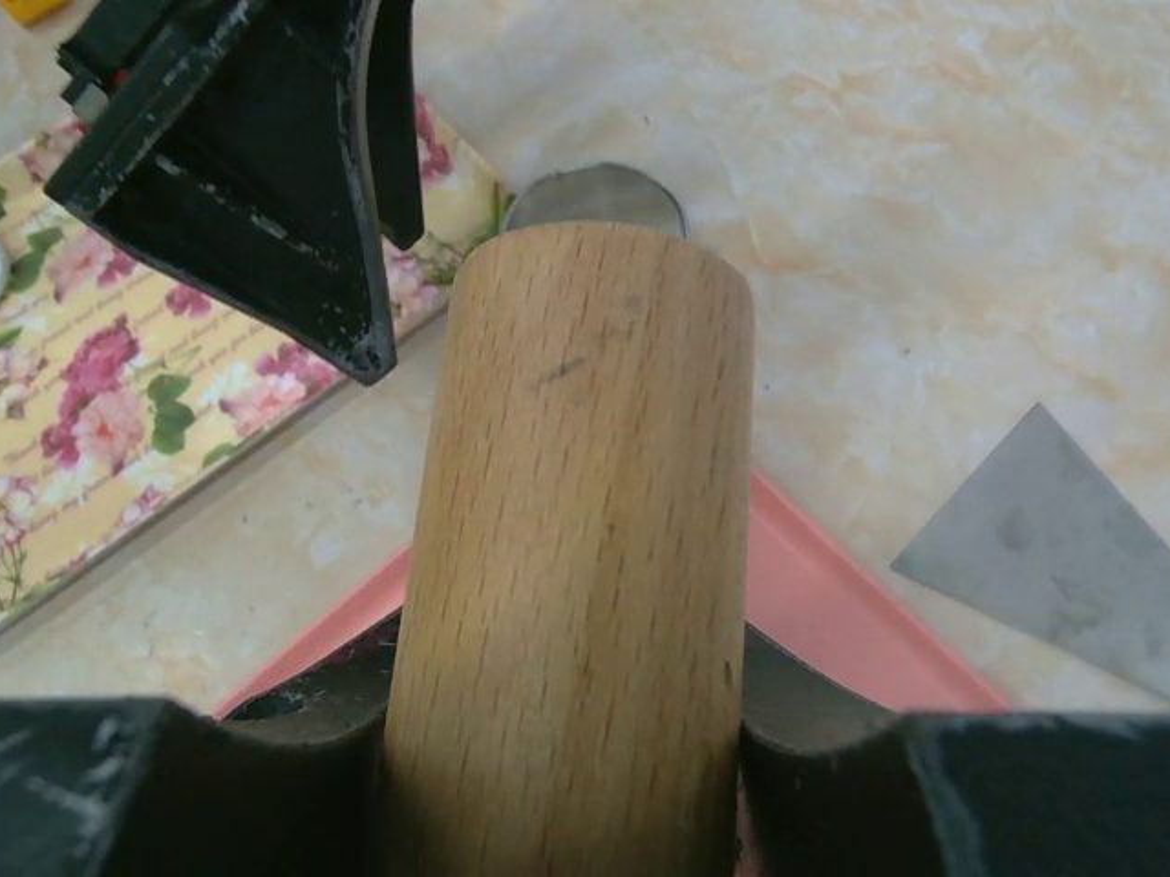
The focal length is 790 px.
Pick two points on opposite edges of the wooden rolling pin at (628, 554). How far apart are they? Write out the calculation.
True span: about 3.2 cm
Opposite edges: (414, 544), (744, 560)
Apparent span = sqrt((744 - 414)^2 + (560 - 544)^2) = 330 px
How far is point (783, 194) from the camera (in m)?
0.333
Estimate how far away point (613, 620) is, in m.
0.068
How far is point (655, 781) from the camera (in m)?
0.066
